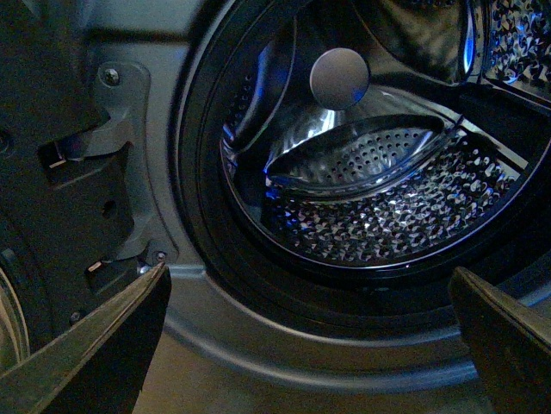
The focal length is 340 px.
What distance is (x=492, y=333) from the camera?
80mm

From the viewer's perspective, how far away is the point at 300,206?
2.155ft

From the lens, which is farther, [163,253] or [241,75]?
[163,253]

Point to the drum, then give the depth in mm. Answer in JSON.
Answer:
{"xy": [387, 224], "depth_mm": 577}

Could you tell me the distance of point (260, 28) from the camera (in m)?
0.208

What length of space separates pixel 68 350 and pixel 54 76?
6.16 inches

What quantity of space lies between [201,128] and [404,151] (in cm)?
52.0

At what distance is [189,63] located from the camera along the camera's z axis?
0.704 feet

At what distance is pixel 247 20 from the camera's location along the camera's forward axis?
0.672ft

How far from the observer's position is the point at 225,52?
0.213m

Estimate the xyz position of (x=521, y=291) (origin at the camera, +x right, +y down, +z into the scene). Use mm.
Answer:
(259, 83, 358)

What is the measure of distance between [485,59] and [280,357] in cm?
56.0

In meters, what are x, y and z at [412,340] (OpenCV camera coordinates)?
(0.149, 0.138, 0.369)

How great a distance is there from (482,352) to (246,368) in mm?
320

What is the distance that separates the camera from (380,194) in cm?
64.1

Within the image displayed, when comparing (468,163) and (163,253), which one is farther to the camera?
(468,163)

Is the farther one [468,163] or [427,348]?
[468,163]

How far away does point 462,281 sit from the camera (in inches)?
3.56
